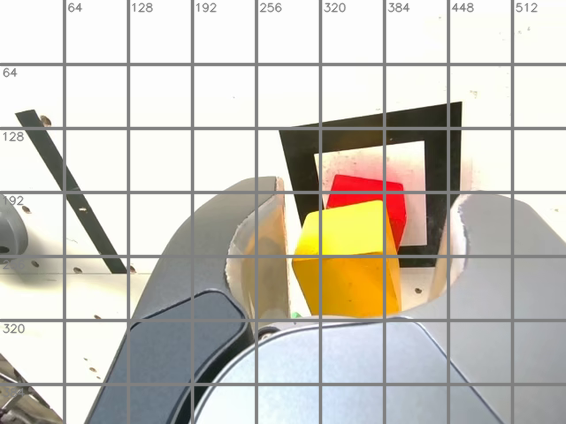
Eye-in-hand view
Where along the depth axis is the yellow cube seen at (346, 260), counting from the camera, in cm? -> 14.2
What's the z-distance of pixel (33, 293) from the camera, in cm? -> 37.1
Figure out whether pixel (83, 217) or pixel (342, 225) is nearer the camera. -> pixel (342, 225)
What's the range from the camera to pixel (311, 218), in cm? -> 17.3
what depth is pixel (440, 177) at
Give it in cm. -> 19.5
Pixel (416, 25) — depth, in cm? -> 16.1
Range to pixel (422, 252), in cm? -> 22.4
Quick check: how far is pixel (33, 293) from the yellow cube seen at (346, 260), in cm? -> 38.0
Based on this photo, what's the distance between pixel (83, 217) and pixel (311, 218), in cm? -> 21.4
